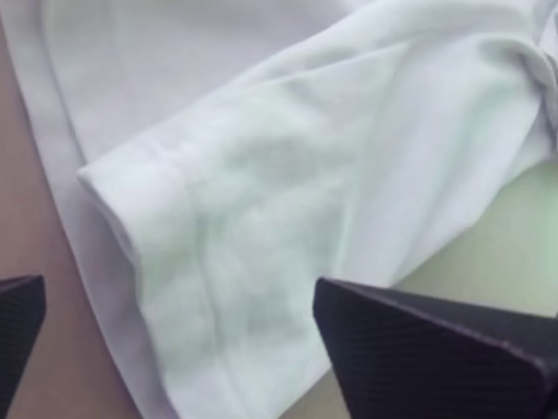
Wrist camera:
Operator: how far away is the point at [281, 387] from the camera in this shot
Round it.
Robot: 17 cm
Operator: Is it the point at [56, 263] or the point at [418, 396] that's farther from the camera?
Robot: the point at [56, 263]
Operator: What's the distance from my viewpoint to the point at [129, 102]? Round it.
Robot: 16 cm
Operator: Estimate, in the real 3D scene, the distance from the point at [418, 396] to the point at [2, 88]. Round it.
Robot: 14 cm
